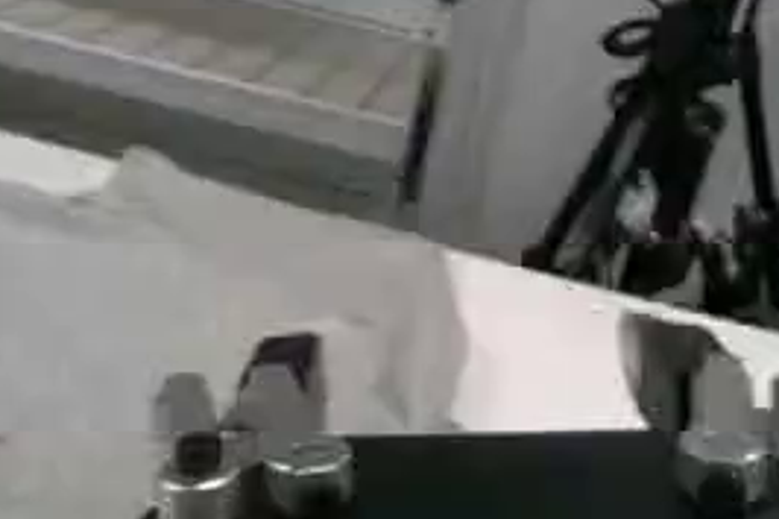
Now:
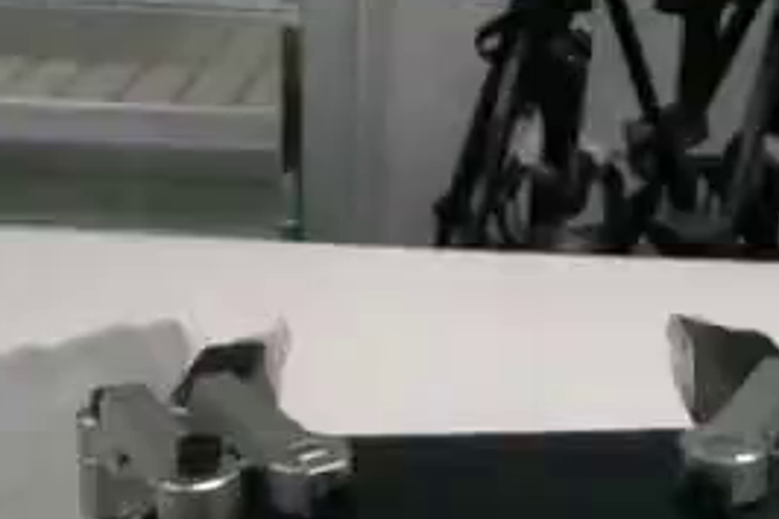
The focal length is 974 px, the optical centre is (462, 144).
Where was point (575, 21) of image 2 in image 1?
[708, 94]
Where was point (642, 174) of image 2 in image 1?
[743, 260]
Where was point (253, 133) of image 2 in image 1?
[372, 139]
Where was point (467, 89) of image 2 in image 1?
[576, 144]
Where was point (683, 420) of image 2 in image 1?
out of view
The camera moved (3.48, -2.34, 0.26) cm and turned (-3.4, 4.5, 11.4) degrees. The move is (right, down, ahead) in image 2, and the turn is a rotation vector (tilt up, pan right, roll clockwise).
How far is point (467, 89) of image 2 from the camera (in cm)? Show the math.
Match in image 1: (576, 144)
Lens distortion: small
With the camera's turn undone = (576, 144) rotated by (3.4, -4.5, -11.4) degrees = (492, 72)
Disparity in x = 492 - 467 = 25 px
Pixels from centre = 492 - 462 = 30 px
Depth = (focal length * move right - pixels from centre * move ahead) / disparity = (974 * 3.48 - 30 * 0.26) / 25 = (3389.52 - 7.8) / 25 = 3381.72 / 25 = 135.3 cm
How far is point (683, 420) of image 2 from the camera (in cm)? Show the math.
Match in image 1: out of view, so can't triangulate
Depth ≈ 39.6 cm
